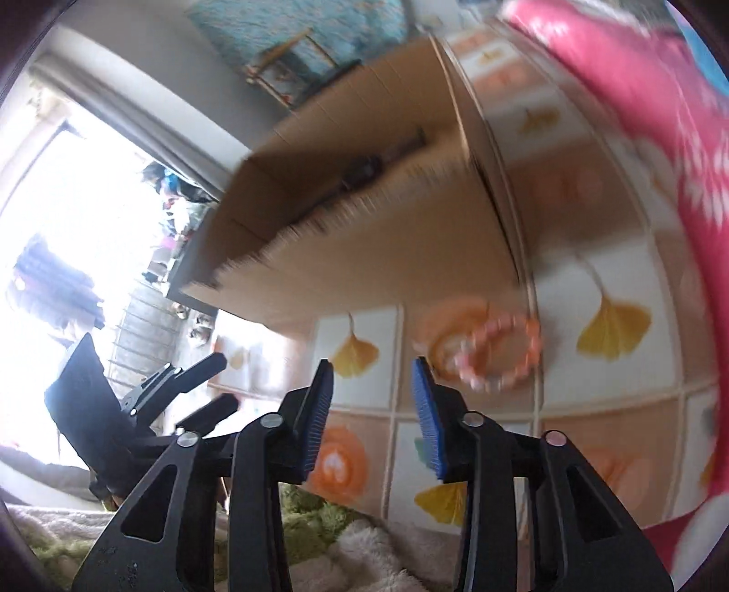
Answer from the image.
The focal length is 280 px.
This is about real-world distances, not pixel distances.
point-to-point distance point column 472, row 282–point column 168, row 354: 8.7 feet
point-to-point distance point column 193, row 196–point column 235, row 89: 2.6 feet
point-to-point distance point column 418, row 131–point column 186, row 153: 5.6 feet
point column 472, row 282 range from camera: 0.5 feet
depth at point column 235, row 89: 4.3 feet
